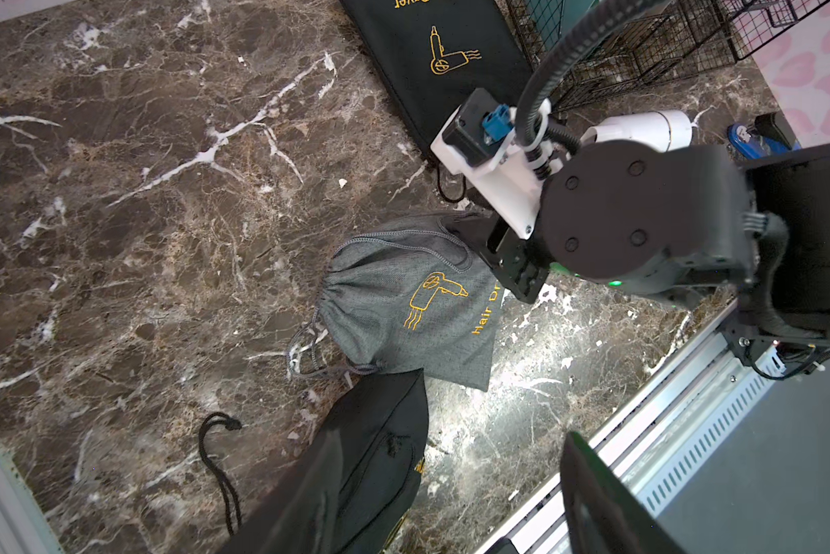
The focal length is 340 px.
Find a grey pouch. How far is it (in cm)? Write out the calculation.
Position in the image: (413, 296)
Endpoints: (325, 277), (500, 309)
Size in pixels = √((500 − 325)² + (309 − 277)²) = 178 px
Real size ≈ 19.5 cm
Distance = focal length × real size / size in pixels = 340 × 19.5 / 178 = 37.2 cm
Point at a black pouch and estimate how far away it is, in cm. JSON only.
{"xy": [420, 6], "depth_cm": 43.9}
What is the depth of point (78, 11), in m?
0.36
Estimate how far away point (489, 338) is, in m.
0.40
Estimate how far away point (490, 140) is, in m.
0.21
